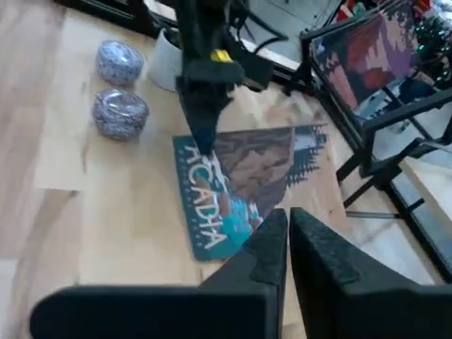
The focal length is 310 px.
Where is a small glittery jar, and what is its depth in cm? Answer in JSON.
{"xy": [120, 109], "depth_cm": 35.6}
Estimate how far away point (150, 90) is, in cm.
47.5
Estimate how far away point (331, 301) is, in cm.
6.1
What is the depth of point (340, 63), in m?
0.657
